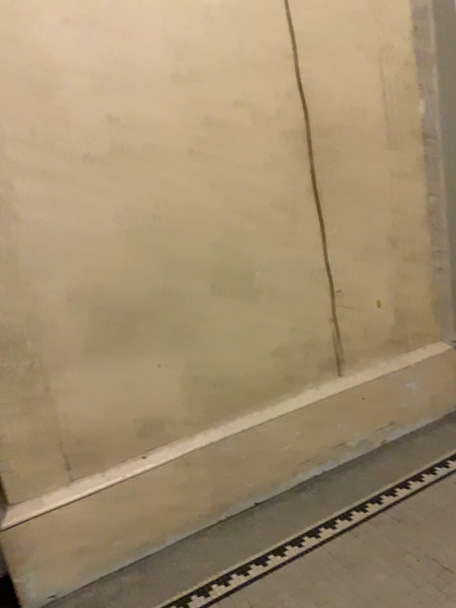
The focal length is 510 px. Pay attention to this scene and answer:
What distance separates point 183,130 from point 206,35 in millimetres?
368

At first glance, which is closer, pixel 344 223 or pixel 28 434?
pixel 28 434

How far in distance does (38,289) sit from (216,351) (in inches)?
29.7

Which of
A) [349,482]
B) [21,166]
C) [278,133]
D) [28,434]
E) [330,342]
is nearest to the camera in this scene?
[21,166]

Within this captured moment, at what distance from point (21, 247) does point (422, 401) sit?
2077 millimetres

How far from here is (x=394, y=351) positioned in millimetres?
2578

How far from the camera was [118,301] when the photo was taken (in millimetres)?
1905

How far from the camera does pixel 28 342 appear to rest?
1.77 meters

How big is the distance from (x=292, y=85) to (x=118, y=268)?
1.05 meters

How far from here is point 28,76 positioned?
1.65 m

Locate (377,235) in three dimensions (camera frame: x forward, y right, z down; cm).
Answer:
(244, 73, -30)

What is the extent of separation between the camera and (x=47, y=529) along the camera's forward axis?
6.01ft

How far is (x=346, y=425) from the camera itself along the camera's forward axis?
8.00 feet

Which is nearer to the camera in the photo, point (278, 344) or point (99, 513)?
point (99, 513)

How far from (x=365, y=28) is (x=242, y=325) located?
1.42 meters

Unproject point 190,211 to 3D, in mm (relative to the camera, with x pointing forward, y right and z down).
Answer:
(1983, -145, -337)

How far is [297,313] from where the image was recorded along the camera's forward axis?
2287 millimetres

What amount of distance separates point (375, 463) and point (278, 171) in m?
1.41

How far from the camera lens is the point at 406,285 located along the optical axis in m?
2.57

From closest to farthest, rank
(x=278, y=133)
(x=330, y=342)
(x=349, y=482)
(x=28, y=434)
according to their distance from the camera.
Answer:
(x=28, y=434) → (x=278, y=133) → (x=349, y=482) → (x=330, y=342)

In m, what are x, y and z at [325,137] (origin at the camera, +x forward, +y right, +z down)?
(2.22, 0.43, -0.70)

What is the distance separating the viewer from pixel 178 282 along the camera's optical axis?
2.00 metres

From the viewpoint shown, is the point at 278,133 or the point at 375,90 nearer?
the point at 278,133
